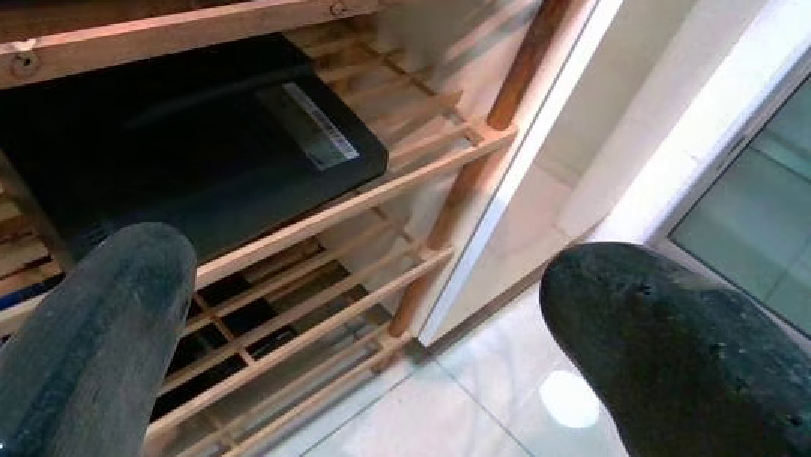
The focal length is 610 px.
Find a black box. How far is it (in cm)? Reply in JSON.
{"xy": [182, 143], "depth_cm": 43.0}
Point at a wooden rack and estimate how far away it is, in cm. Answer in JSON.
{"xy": [301, 3], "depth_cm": 30.2}
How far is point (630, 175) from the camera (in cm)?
102.3
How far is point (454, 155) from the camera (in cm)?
57.6
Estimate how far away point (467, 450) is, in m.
0.861
